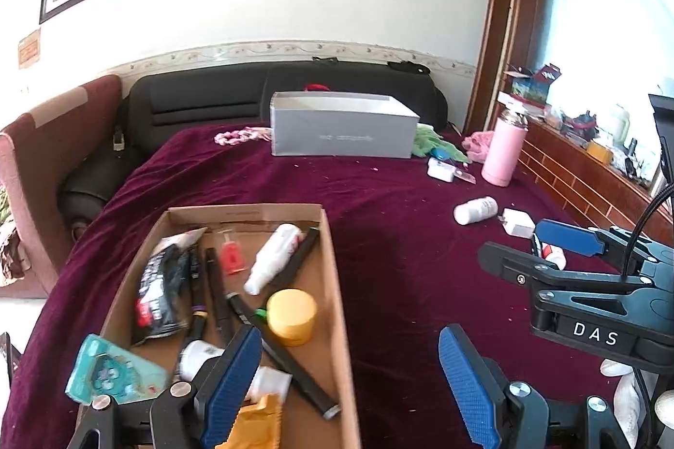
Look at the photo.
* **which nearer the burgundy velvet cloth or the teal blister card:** The teal blister card
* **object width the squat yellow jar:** 0.041 meters
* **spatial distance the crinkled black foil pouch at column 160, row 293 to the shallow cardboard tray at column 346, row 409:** 0.174 meters
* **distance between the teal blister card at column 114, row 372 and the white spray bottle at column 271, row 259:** 0.180 meters
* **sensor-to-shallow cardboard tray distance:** 0.180 meters
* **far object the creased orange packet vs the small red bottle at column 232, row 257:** The small red bottle
